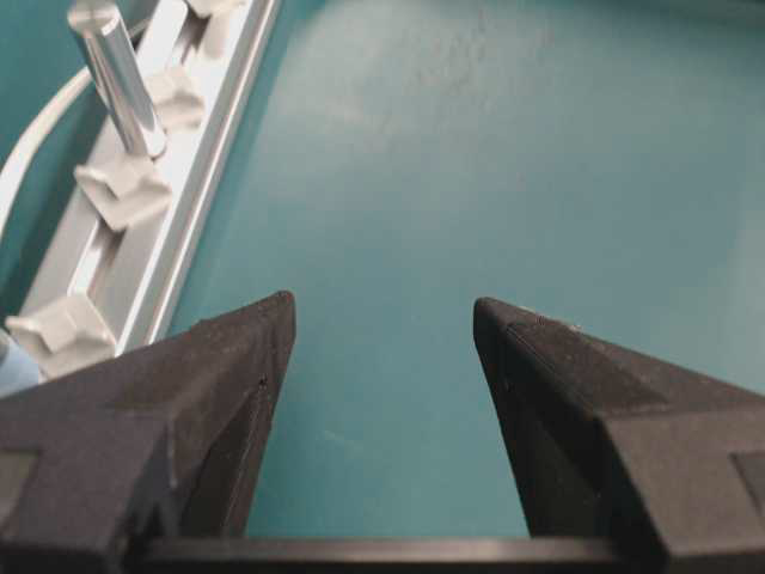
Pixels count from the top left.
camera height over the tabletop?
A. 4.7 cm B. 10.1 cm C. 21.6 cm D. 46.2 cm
C
